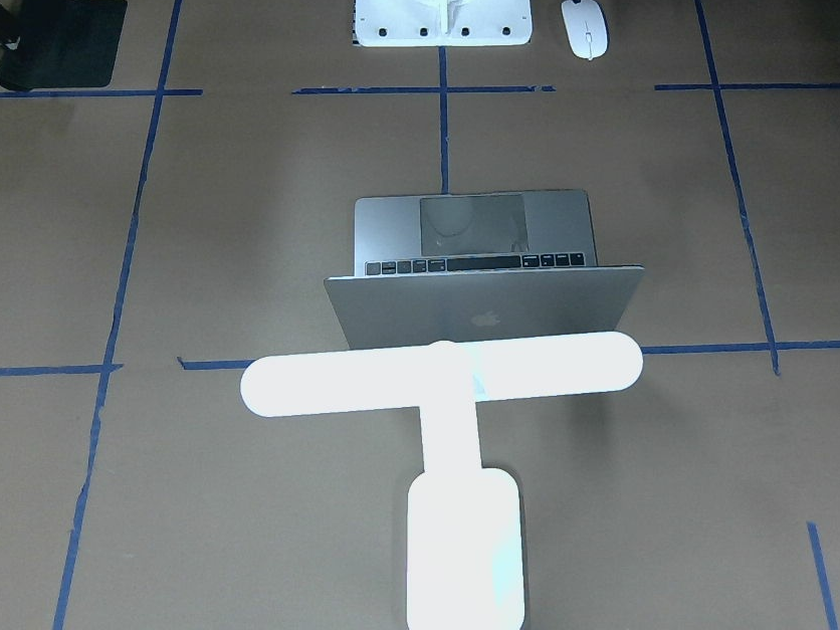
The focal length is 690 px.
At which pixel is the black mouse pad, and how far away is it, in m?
(56, 40), 1.002 m
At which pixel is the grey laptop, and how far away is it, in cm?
(442, 265), 87.3 cm
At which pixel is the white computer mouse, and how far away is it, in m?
(585, 21), 1.027 m
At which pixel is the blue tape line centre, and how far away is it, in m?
(444, 133), 0.965 m
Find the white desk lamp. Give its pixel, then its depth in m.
(465, 553), 0.427 m
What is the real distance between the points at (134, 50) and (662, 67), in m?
0.773
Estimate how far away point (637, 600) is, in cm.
73.4
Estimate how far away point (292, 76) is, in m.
1.001
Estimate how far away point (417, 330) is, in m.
0.746
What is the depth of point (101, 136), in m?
0.943
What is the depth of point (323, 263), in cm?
88.2
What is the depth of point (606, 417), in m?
0.815
